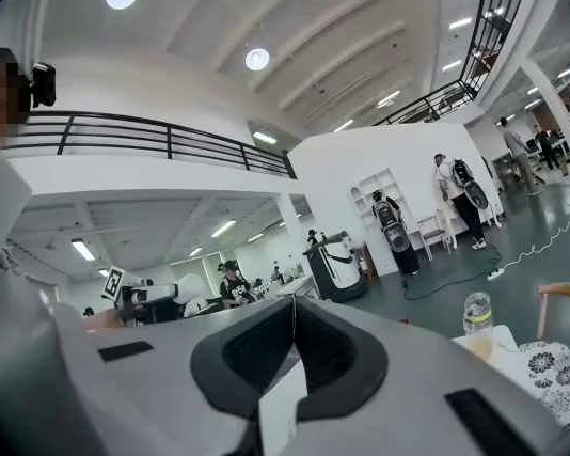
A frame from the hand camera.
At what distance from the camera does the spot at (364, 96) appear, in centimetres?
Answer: Looks like 550 cm.
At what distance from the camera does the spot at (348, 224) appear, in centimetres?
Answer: Looks like 345 cm.
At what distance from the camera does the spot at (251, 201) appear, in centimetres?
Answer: Looks like 385 cm.
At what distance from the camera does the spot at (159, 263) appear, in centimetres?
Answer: Looks like 539 cm.
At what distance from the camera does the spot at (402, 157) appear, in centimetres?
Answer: Looks like 259 cm.
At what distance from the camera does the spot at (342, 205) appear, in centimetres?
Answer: Looks like 350 cm.
